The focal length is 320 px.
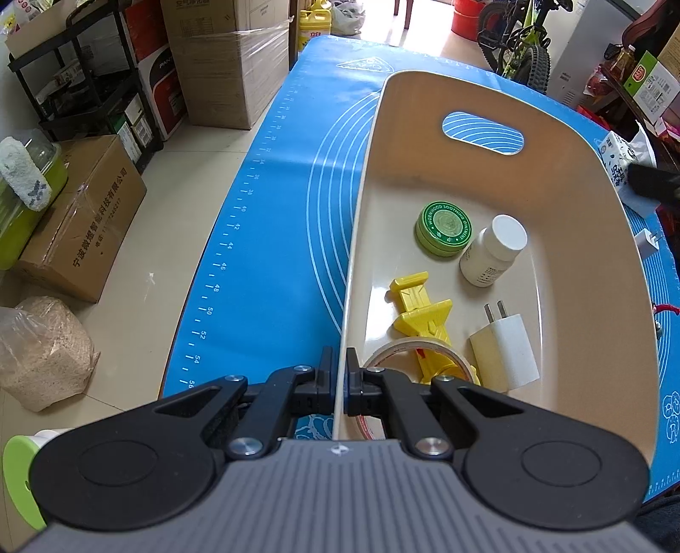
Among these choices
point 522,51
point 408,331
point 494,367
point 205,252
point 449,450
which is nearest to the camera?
point 449,450

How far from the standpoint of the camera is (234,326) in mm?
230

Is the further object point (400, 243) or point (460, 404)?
point (400, 243)

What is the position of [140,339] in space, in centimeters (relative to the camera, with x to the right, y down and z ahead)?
(-48.1, 14.4, 64.0)

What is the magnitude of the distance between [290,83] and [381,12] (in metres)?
2.022

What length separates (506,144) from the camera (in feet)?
1.171

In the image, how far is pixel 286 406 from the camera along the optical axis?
3.06 inches

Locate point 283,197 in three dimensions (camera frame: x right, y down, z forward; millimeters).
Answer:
(-54, -75, 283)

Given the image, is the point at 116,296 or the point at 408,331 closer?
the point at 408,331

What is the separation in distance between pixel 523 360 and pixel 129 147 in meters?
1.044

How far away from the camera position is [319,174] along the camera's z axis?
0.298m

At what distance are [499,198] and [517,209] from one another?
0.024m

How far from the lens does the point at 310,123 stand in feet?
1.086

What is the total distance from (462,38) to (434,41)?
0.322 metres

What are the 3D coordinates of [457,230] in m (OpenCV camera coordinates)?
(0.100, -0.042, 0.262)

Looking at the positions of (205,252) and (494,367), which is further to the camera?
(205,252)

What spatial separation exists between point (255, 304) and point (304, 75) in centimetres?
33.4

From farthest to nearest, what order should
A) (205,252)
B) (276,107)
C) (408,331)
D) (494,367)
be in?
(276,107) > (205,252) > (408,331) > (494,367)

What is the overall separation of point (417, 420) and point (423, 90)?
0.241 m

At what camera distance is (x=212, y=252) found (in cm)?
25.4

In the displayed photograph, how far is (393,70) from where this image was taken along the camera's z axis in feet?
1.332

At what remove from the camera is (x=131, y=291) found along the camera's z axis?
68.5cm

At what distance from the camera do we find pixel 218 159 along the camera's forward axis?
892 mm
